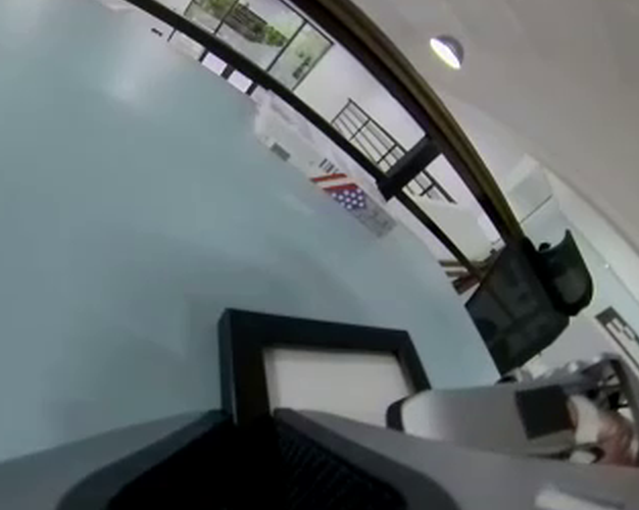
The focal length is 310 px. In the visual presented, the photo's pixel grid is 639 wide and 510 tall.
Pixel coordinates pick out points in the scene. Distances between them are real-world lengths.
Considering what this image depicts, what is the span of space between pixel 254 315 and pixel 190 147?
0.167 metres

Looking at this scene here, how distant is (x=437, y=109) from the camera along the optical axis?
711 mm

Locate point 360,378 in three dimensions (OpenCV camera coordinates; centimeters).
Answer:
(2.2, 6.0, 14.9)

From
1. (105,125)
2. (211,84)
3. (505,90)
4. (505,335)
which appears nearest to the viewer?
(105,125)

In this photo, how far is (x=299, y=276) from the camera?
227mm

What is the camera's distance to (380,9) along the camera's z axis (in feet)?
16.561

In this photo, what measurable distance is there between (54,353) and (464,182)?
101.7cm

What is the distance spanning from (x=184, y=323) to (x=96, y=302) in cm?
4.0

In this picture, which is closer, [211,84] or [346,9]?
[211,84]

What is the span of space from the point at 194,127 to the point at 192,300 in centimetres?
19.9

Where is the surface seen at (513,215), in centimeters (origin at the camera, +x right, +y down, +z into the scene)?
(66.8, -13.5, 102.7)

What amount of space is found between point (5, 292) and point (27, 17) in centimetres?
31.5

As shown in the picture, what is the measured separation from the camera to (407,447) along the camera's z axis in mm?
75

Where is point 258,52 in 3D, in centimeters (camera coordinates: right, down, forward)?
(-102.8, -404.4, 541.9)

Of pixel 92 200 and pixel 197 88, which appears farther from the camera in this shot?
pixel 197 88

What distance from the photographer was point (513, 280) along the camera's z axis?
1.017 m

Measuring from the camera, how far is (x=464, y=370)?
0.419 m

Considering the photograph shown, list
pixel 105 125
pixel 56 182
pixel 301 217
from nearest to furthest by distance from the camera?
pixel 56 182
pixel 105 125
pixel 301 217

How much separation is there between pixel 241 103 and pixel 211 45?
233 mm

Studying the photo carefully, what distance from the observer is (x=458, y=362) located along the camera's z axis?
0.417 metres

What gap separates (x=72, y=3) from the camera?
262 millimetres

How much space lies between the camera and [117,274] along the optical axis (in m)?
0.111

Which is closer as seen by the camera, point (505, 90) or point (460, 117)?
point (505, 90)
